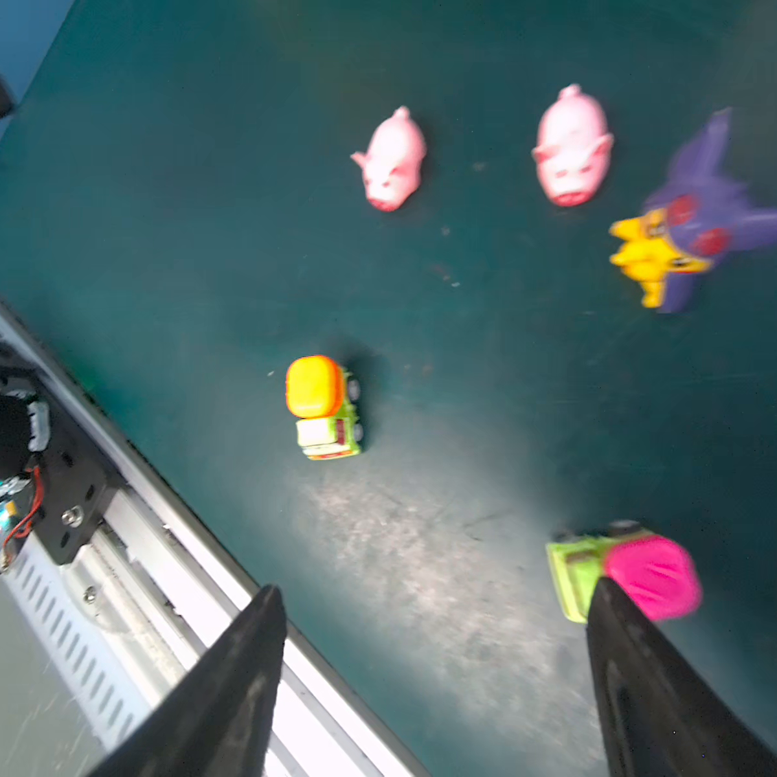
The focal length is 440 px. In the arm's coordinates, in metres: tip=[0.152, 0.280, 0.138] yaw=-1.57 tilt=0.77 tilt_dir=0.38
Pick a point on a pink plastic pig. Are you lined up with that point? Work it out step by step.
Pink plastic pig: pixel (571, 152)
Where the gripper would land if lowered vertically: (512, 540)
Gap right in the image ≈ 0.038 m
Gap up in the image ≈ 0.169 m
Image right, in the arm's axes = (cos(yaw), sin(yaw)) = (cos(-1.57), sin(-1.57)) = (0.001, -1.000)
Image up, in the arm's axes = (-sin(yaw), cos(yaw)) = (1.000, 0.001)
Move = gap right × image right + gap up × image up = 0.038 × (0.001, -1.000) + 0.169 × (1.000, 0.001) = (0.169, -0.038) m
New position = tip + move = (0.152, 0.280) + (0.169, -0.038) = (0.321, 0.242) m
Length of the move = √(0.169² + (-0.038)²) = 0.173 m
Lined up (within 0.02 m)? 0.173 ≥ 0.02, so no
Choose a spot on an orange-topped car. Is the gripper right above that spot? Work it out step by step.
Orange-topped car: pixel (320, 390)
Where the gripper would land if lowered vertically: (512, 540)
Gap right in the image ≈ -0.086 m
Gap up in the image ≈ 0.066 m
Image right, in the arm's axes = (cos(yaw), sin(yaw)) = (cos(-1.57), sin(-1.57)) = (0.001, -1.000)
Image up, in the arm's axes = (-sin(yaw), cos(yaw)) = (1.000, 0.001)
Move = gap right × image right + gap up × image up = -0.086 × (0.001, -1.000) + 0.066 × (1.000, 0.001) = (0.066, 0.086) m
New position = tip + move = (0.152, 0.280) + (0.066, 0.086) = (0.218, 0.366) m
Length of the move = √(0.066² + 0.086²) = 0.108 m
Lined up (within 0.02 m)? 0.108 ≥ 0.02, so no
